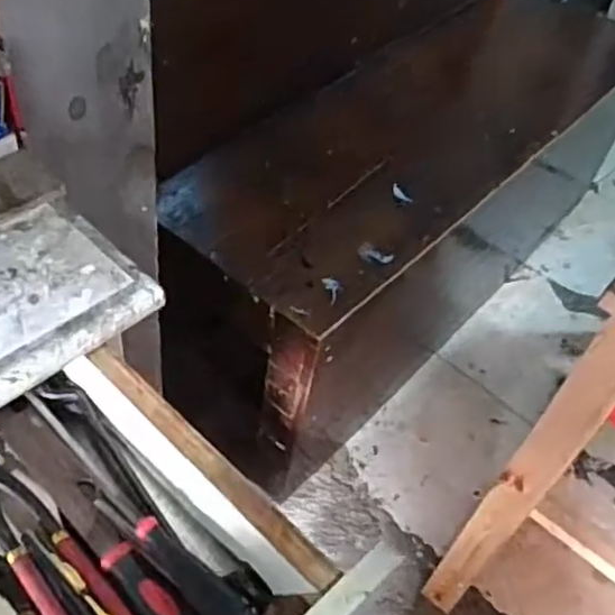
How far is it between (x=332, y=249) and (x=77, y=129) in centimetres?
52.5

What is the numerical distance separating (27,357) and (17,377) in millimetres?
16

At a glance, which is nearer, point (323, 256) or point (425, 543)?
point (323, 256)

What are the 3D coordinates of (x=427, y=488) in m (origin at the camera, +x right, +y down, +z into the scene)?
(0.240, 0.369, 1.452)

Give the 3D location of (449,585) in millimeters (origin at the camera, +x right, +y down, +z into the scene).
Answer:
(235, 465, 1188)

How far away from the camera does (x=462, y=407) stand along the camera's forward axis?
1553 millimetres

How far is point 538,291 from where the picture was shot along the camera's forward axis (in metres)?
1.87

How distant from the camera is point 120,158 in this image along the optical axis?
678 millimetres

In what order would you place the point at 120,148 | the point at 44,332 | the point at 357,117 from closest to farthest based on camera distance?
the point at 44,332 < the point at 120,148 < the point at 357,117

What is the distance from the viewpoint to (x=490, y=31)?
178.4 cm

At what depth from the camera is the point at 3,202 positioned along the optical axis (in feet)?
1.78

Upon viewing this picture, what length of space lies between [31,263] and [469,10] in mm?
1440

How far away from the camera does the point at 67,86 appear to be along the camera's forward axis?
1.957 ft

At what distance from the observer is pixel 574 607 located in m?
1.25

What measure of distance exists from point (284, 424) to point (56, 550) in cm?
64.7

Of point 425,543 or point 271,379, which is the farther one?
point 425,543

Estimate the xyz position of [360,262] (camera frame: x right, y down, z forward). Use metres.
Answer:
(0.076, -0.065, 1.072)

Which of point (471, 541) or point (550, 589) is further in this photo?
point (550, 589)

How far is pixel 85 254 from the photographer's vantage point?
52.3 cm

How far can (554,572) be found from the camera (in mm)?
1269

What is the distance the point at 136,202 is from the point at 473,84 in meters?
1.31

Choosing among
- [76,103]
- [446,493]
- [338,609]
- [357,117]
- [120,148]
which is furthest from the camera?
[446,493]
